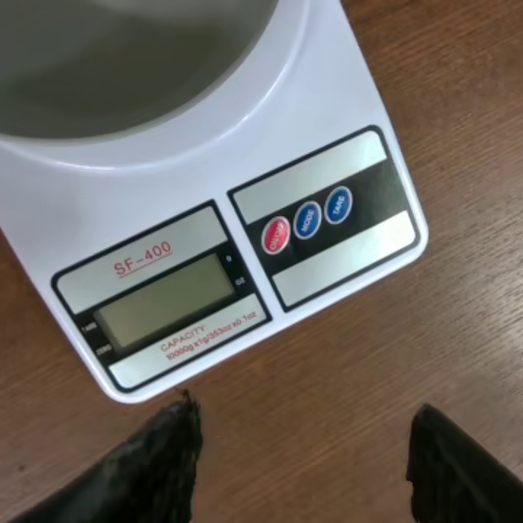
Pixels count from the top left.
hmm, the scale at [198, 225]... left of my hand or right?
left
if the hand moves 6 inches straight ahead, does it still fall short of the red button
Reply YES or NO.
NO
how far forward along the approach axis is the scale relative to the finger tips
Answer in inches.
4.0 inches
What lateral offset separates the red button from the gripper's fingertips (inches)?
left 0.6 inches
